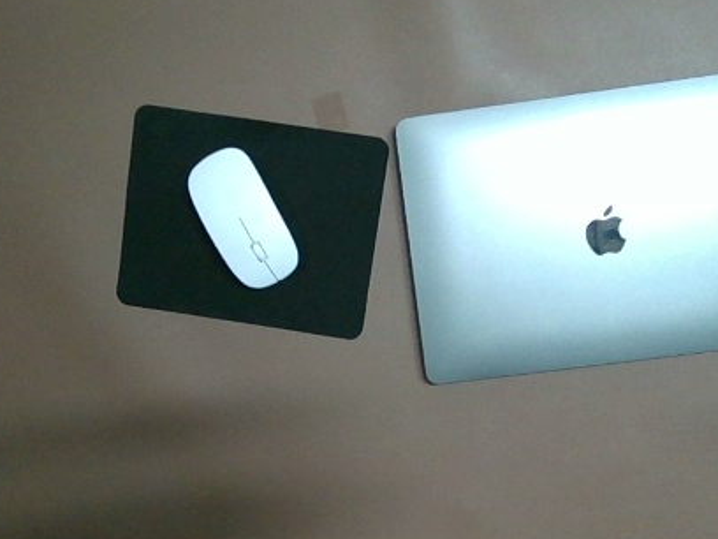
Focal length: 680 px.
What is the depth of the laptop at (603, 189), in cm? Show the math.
Physical size ≈ 20.8 cm
Edges: (592, 95), (625, 360)
Size in pixels = √((625 − 592)² + (360 − 95)²) = 267 px
Depth = focal length × physical size ÷ size in pixels = 680 × 20.8 ÷ 267 = 53.0 cm
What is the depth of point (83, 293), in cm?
56.7
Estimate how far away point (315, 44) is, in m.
0.529
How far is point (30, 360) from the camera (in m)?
0.578
